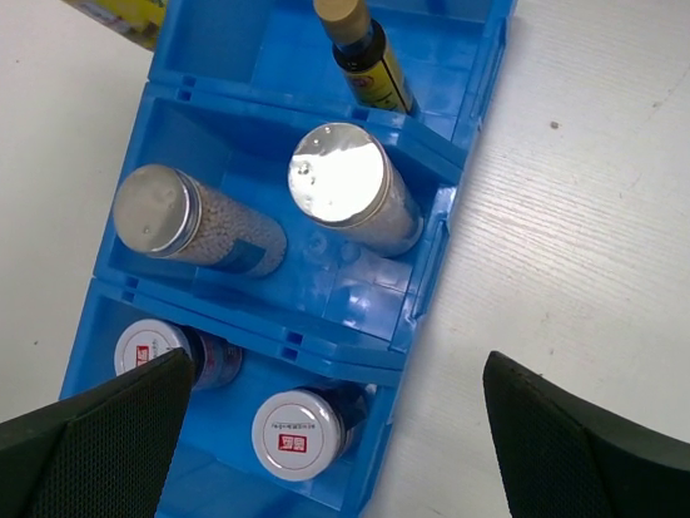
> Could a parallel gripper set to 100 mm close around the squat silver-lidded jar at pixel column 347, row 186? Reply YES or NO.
YES
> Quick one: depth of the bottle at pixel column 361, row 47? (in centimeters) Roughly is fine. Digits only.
31
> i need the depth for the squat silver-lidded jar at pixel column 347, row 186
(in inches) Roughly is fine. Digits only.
11
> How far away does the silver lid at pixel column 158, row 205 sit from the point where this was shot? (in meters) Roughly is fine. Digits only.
0.30
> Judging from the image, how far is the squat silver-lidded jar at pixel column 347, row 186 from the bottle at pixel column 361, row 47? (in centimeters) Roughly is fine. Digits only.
10
